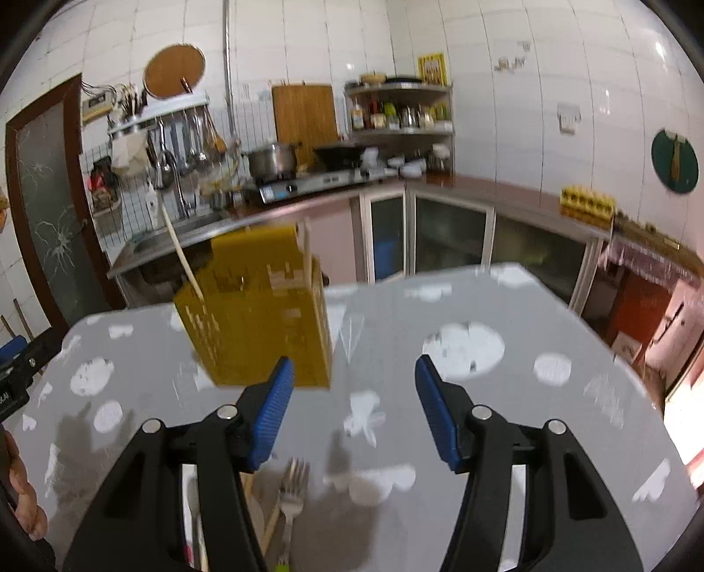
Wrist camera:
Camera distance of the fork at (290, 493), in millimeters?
It's 184 mm away.

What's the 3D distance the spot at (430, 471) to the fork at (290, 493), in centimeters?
Estimated: 12.5 cm.

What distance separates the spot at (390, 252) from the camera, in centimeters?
Close to 158.6 cm.

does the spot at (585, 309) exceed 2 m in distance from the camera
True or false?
False

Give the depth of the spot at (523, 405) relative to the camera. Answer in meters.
Somewhere near 0.234 m.

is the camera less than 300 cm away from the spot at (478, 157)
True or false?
True

